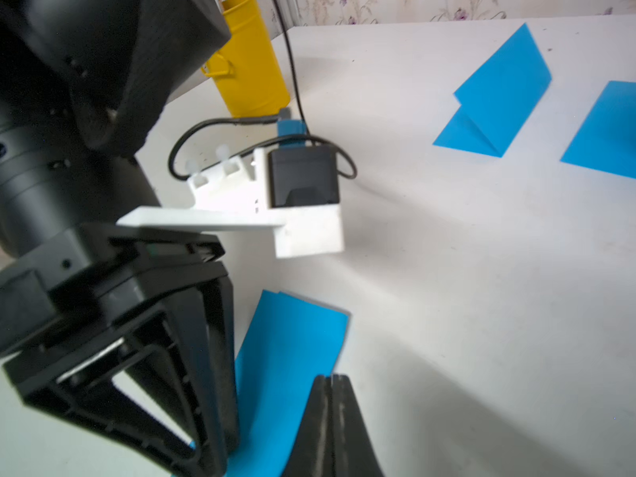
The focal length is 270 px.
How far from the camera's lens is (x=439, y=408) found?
0.126m

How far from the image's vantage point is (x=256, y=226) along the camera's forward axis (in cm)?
11.7

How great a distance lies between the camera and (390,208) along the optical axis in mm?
209

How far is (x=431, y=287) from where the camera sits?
0.161 metres

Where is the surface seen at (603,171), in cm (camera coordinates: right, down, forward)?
(19.4, -4.2, 17.5)

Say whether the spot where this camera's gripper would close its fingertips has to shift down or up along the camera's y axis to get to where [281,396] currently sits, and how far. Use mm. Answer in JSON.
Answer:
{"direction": "down", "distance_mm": 31}

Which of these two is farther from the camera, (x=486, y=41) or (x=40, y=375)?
(x=486, y=41)

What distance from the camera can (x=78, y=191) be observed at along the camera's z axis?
11.3 cm

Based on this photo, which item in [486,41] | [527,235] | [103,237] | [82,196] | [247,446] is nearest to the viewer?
[103,237]

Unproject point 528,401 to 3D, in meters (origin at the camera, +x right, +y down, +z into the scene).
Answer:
(0.095, 0.069, 0.118)

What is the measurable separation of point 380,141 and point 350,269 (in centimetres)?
14.2

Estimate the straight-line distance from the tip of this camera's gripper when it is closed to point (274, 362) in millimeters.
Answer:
75

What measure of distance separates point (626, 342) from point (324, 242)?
14.7 centimetres

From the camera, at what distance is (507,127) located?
215 mm

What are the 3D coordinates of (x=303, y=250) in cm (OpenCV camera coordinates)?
(-0.6, 0.5, 11.6)

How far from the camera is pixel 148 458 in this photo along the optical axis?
0.116 meters

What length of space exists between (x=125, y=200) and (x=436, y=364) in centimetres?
16.7

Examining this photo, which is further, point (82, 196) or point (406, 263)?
point (406, 263)

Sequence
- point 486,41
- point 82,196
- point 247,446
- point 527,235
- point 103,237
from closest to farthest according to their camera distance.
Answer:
point 103,237
point 82,196
point 247,446
point 527,235
point 486,41

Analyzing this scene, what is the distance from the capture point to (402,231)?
19.2 cm

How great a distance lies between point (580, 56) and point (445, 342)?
323 millimetres

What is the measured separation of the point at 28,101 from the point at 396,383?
0.201m

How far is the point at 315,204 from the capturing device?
11.8 centimetres

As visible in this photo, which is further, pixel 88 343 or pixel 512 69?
pixel 512 69

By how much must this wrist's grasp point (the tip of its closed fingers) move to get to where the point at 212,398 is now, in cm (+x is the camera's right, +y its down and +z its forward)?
(-4.9, 1.5, 2.2)

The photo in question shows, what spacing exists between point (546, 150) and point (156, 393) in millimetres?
294

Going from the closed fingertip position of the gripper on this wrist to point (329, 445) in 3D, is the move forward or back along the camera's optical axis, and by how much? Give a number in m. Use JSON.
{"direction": "back", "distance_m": 0.030}
